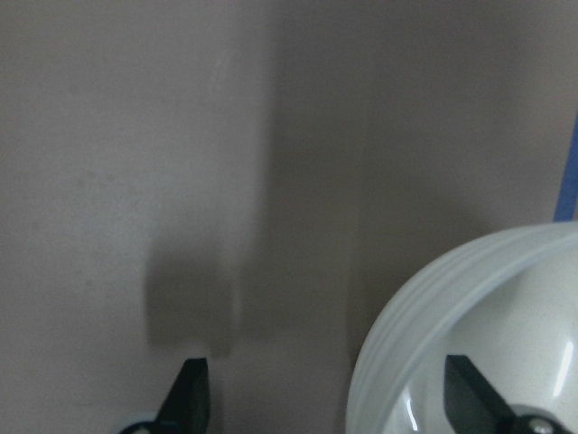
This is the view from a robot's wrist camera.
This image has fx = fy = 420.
Tell me which of the spot at (386, 286) and the spot at (433, 386) is more distant from the lens. Answer in a sentence.
=> Between the spot at (386, 286) and the spot at (433, 386), the greater distance from the camera belongs to the spot at (386, 286).
I'm wondering how far the spot at (386, 286) is from the spot at (428, 306). No need to be exact. Answer in a sentence.
=> The distance of the spot at (428, 306) from the spot at (386, 286) is about 0.03 m.
what is distance between the spot at (284, 66) and the spot at (358, 102)
No need to be exact. Answer in a sentence.
=> The estimated distance from the spot at (358, 102) to the spot at (284, 66) is 0.03 m.
How far off is the spot at (428, 306) from whoever took this picture? No need to be exact. Answer in a sentence.
=> Looking through the camera, the spot at (428, 306) is about 0.15 m away.
how far is it the spot at (433, 386) to the spot at (471, 144)
No need to be exact. Answer in a sentence.
=> The segment joining the spot at (433, 386) and the spot at (471, 144) has a length of 0.10 m.
